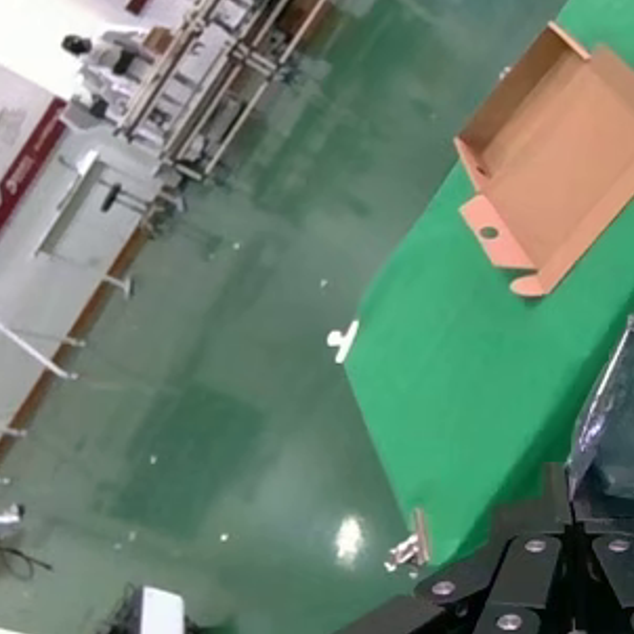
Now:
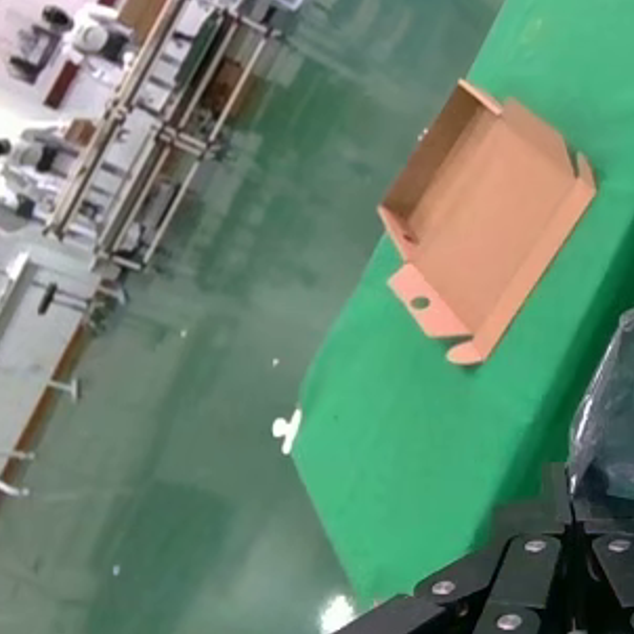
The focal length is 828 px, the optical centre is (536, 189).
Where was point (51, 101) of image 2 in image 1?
[133, 7]
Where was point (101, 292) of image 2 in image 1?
[161, 198]
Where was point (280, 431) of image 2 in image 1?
[335, 341]
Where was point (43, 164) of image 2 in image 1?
[119, 67]
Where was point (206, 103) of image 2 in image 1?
[280, 26]
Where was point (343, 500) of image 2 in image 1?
[392, 411]
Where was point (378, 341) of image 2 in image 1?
[441, 266]
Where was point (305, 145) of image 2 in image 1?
[373, 78]
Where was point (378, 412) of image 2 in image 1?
[435, 333]
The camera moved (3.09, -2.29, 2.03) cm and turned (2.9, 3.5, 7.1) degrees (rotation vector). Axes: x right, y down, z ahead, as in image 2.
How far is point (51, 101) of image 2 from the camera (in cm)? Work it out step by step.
Same point in image 1: (133, 7)
Lens distortion: small
With the camera's turn undone = (133, 7) rotated by (-2.9, -3.5, -7.1) degrees = (55, 101)
Parallax in x = 55 - 51 = 4 px, too small to triangulate
Depth ≈ 750.2 cm
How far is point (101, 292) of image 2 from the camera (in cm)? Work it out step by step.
Same point in image 1: (161, 198)
Lens distortion: small
With the camera's turn undone = (161, 198) rotated by (-2.9, -3.5, -7.1) degrees = (104, 292)
Parallax in x = 104 - 101 = 3 px, too small to triangulate
Depth ≈ 741.5 cm
